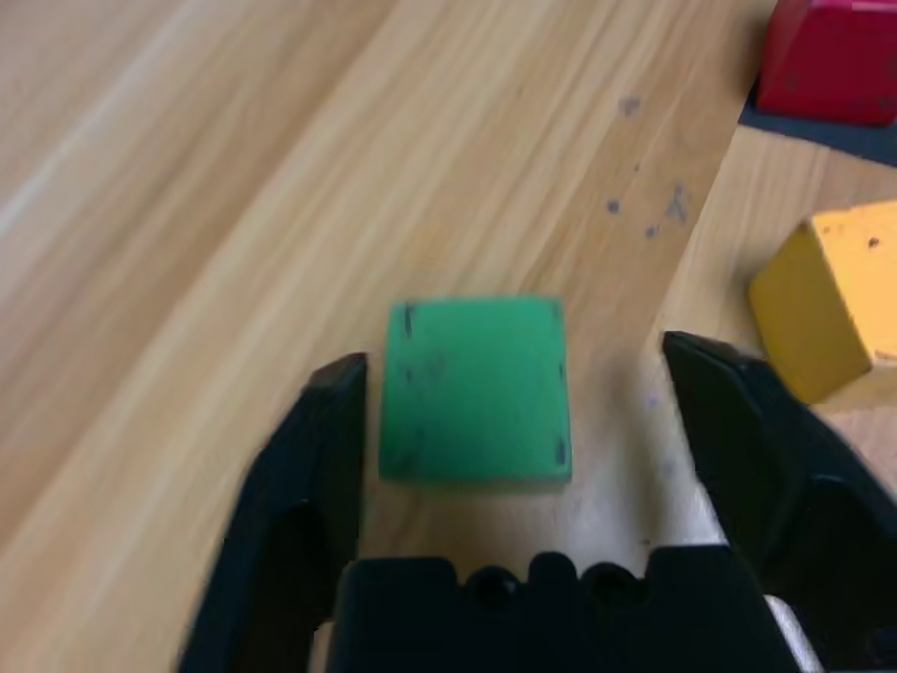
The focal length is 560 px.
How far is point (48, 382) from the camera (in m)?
0.168
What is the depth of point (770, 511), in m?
0.081
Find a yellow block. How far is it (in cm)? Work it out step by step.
Pixel: (823, 300)
Endpoints: (823, 213), (823, 401)
Apparent size = 401 - 213 = 188 px
Physical size: about 4.4 cm
Distance from the camera = focal length * physical size / apparent size = 560 * 4.4 / 188 = 13.1 cm
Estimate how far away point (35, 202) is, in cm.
19.5
